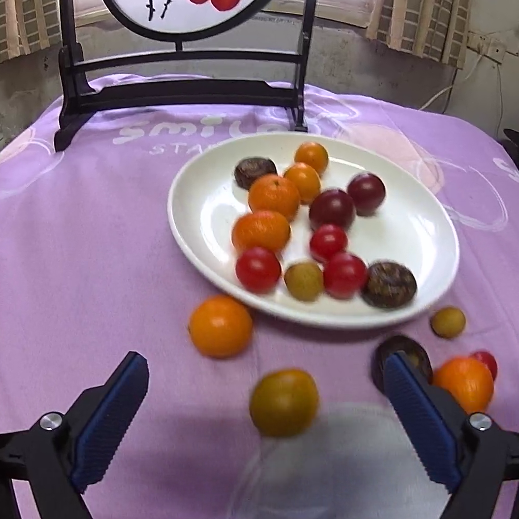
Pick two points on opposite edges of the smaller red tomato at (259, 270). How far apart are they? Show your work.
Real size ≈ 3.0 cm
Edges: (242, 253), (274, 286)
Size in the image = √((274 - 242)² + (286 - 253)²) = 46 px
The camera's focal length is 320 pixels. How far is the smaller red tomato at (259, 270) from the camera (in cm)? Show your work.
Depth = focal length × real size / size in the image = 320 × 3.0 / 46 = 20.9 cm
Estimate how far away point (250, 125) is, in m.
0.404
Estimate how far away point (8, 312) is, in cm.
19.1
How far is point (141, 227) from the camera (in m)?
0.264
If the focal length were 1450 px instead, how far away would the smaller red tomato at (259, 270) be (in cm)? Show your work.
Depth = focal length × real size / size in the image = 1450 × 3.0 / 46 = 94.6 cm
